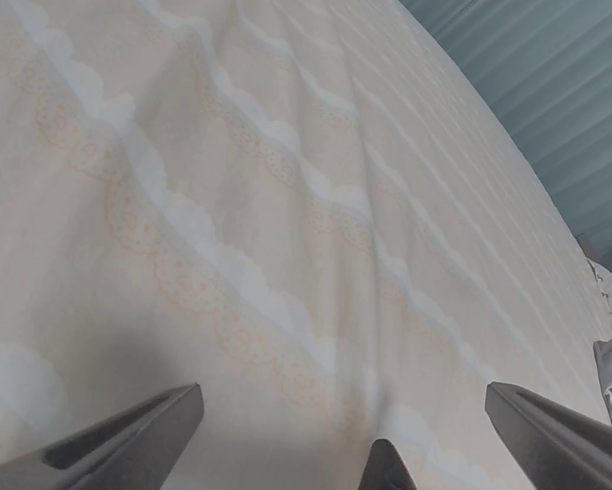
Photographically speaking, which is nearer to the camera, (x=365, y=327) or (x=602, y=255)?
(x=365, y=327)

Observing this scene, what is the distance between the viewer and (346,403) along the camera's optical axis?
120 millimetres

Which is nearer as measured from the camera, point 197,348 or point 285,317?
point 197,348

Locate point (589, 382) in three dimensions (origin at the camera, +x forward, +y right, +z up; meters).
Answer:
(0.381, 0.489, -0.248)

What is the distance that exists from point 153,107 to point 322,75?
0.496 ft

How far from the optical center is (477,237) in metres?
0.283

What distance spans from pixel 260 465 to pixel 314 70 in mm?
248

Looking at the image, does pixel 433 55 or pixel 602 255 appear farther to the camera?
pixel 602 255

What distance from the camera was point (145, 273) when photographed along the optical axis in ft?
0.320

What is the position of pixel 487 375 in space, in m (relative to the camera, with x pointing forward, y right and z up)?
(0.192, 0.130, -0.097)

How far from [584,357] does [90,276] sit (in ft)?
2.281

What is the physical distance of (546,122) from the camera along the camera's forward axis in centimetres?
110.9

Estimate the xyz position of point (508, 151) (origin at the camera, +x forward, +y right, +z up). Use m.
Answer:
(0.738, 0.564, 0.263)

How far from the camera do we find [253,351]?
0.360 ft

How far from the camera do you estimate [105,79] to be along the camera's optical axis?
0.110 m

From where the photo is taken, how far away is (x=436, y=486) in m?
0.125

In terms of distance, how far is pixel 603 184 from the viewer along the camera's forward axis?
110.6cm

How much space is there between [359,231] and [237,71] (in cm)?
11.8

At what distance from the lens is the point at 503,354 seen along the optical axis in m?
0.219

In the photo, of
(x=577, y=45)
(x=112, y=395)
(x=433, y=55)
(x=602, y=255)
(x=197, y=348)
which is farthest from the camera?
(x=602, y=255)

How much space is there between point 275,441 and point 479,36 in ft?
5.133

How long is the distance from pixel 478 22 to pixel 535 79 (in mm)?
359

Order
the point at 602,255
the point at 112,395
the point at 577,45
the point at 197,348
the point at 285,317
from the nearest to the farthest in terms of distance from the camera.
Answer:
the point at 112,395 → the point at 197,348 → the point at 285,317 → the point at 577,45 → the point at 602,255
